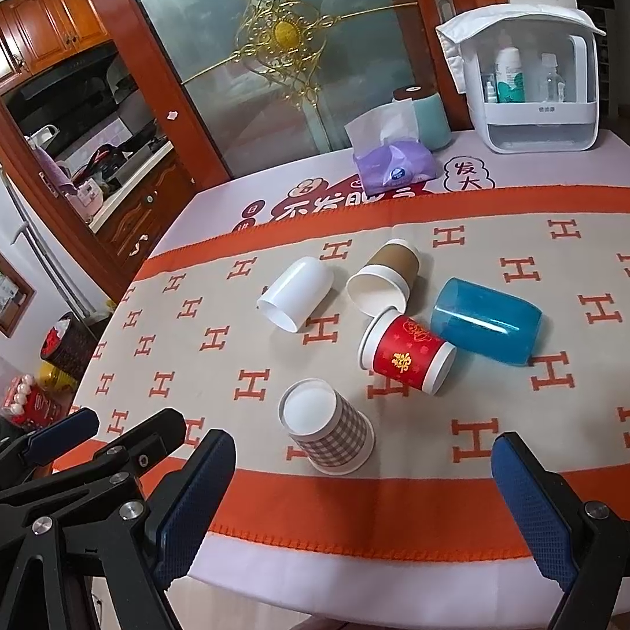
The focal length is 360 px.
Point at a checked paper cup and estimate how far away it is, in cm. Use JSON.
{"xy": [327, 430], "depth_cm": 28.5}
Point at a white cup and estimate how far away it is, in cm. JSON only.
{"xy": [295, 292], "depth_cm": 44.2}
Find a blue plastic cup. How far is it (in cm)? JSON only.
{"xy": [486, 320], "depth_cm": 33.5}
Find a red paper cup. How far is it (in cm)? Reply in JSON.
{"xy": [408, 354], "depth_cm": 33.4}
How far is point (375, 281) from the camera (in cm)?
40.0
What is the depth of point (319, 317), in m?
0.474
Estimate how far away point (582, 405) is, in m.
0.308
